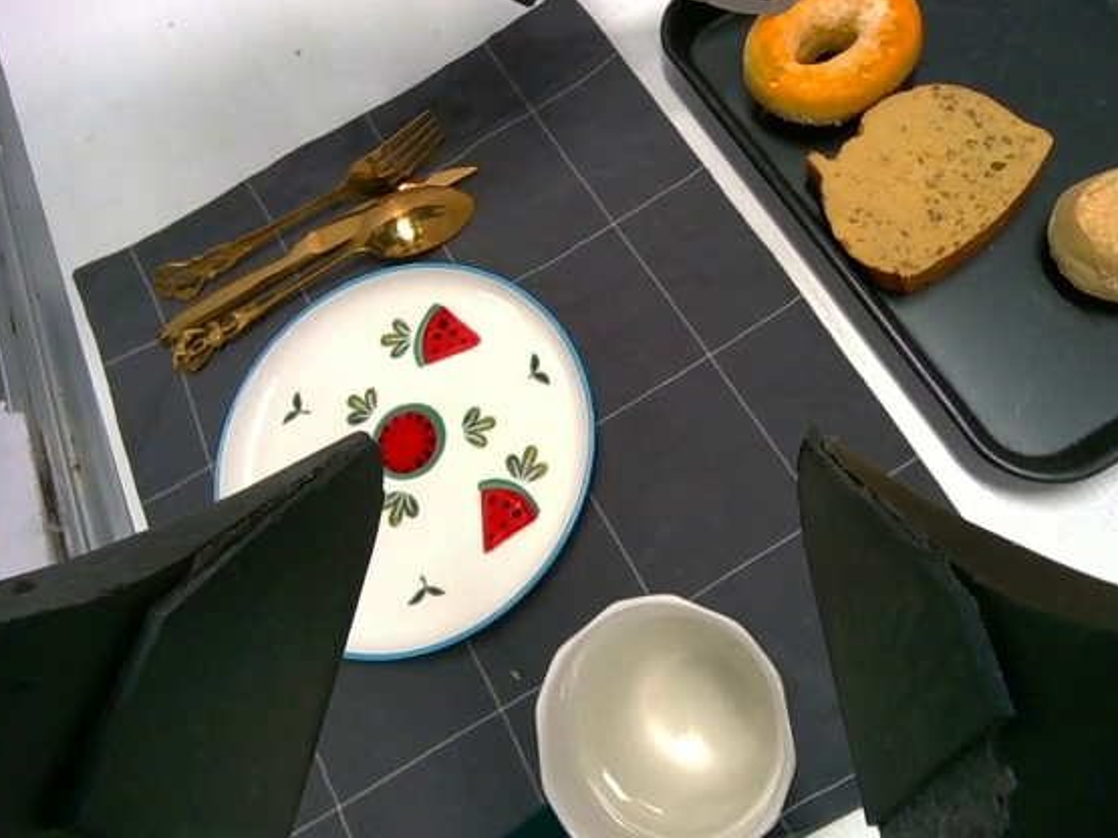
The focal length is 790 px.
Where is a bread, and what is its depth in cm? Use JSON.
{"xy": [937, 168], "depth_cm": 39.2}
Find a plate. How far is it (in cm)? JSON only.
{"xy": [436, 359], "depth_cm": 42.8}
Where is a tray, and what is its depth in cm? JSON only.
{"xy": [1054, 11], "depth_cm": 43.1}
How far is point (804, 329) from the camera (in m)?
0.40
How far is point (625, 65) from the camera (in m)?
0.48
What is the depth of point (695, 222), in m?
0.43
